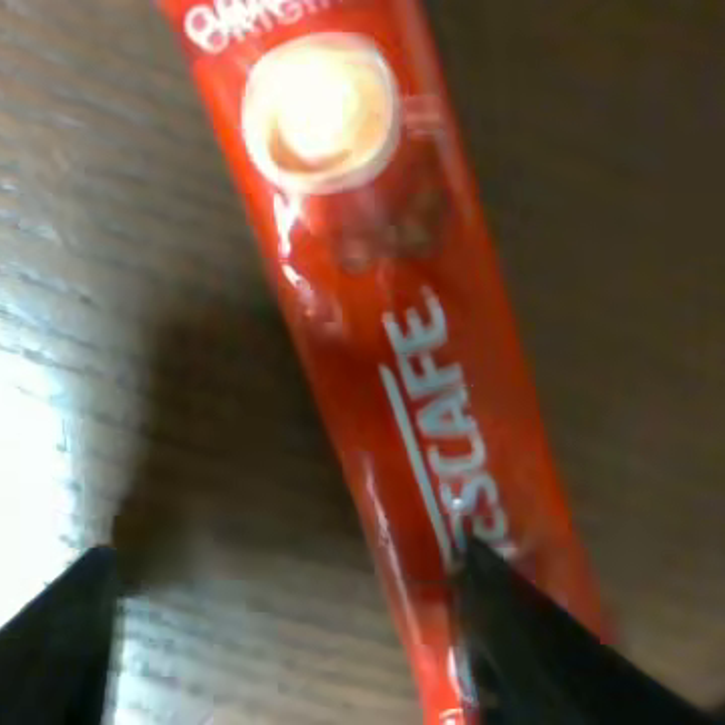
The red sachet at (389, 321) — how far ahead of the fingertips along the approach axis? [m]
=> 0.011 m
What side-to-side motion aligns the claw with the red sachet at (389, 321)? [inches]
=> 0.6 in right
